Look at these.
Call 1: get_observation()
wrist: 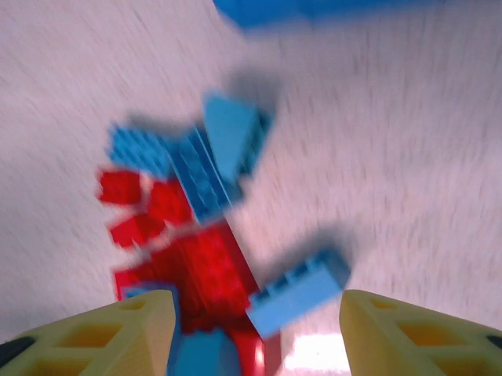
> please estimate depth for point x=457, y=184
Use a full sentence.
The distance from the camera to point x=457, y=184 is 169 mm.
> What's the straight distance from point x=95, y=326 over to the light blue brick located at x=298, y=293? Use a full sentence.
Measured point to point, point x=95, y=326 and the light blue brick located at x=298, y=293 are 131 mm apart.
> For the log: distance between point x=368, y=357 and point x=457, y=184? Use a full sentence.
A string stretched from point x=368, y=357 to point x=457, y=184 would measure 136 mm.
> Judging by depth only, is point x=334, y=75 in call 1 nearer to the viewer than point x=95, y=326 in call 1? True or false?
False
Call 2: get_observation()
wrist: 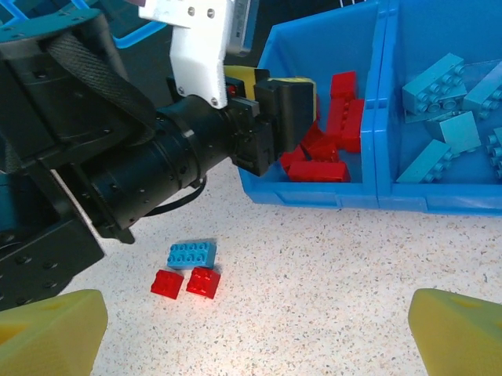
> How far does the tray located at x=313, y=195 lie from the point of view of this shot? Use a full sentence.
From where the picture was taken, the tray located at x=313, y=195 is about 337 mm away.
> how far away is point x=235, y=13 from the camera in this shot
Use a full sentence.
From where the picture was taken, point x=235, y=13 is about 196 mm away.
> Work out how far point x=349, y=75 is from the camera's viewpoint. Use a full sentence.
The range from the camera to point x=349, y=75 is 424 mm.
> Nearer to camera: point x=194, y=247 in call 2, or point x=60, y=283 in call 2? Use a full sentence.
Of point x=194, y=247 in call 2 and point x=60, y=283 in call 2, the lower depth value goes to point x=60, y=283 in call 2.
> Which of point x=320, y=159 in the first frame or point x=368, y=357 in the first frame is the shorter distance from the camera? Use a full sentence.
Depth-wise, of point x=320, y=159 in the first frame and point x=368, y=357 in the first frame, the nearer is point x=368, y=357 in the first frame.
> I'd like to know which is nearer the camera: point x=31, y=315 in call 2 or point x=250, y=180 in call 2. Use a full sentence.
For point x=31, y=315 in call 2 versus point x=250, y=180 in call 2, closer to the camera is point x=31, y=315 in call 2.
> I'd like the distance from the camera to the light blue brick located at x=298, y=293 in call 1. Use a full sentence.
The light blue brick located at x=298, y=293 in call 1 appears at a camera distance of 181 mm.
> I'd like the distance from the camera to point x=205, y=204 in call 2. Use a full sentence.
The distance from the camera to point x=205, y=204 in call 2 is 468 mm.
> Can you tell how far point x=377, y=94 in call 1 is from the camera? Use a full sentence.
The range from the camera to point x=377, y=94 in call 1 is 183 mm.
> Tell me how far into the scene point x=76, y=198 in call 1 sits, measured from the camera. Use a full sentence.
The scene depth at point x=76, y=198 in call 1 is 312 mm.
